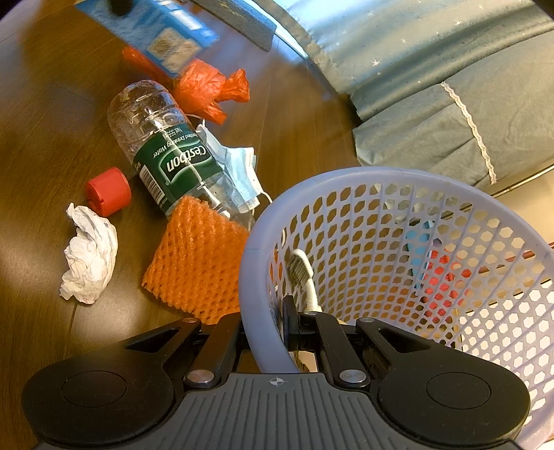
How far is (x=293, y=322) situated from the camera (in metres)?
0.089

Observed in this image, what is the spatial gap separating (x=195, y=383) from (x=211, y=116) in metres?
0.281

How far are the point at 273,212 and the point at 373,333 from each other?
0.254 feet

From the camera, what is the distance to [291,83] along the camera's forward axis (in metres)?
0.553

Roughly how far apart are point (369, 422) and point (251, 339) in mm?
49

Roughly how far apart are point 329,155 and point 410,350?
517 mm

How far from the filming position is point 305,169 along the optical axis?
1.381ft

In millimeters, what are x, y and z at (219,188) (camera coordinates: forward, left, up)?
(194, 45, 40)

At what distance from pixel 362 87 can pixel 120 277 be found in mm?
859

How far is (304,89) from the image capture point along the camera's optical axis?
0.596 metres

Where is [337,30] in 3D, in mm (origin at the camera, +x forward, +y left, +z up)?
(584, -181, 643)

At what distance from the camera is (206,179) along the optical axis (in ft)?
0.590

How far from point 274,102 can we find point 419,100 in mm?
425

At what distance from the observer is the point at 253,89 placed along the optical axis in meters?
0.406

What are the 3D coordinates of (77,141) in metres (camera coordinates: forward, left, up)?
(0.160, 0.173, 0.085)

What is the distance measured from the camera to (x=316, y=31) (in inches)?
23.86

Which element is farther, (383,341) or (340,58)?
(340,58)

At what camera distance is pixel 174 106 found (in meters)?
0.185

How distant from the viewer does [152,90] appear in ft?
0.571

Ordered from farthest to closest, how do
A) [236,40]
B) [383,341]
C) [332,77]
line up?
[332,77], [236,40], [383,341]

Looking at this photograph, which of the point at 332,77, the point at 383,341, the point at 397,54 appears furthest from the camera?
the point at 332,77

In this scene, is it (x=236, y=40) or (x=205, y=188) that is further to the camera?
(x=236, y=40)

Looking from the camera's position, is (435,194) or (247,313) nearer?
(247,313)
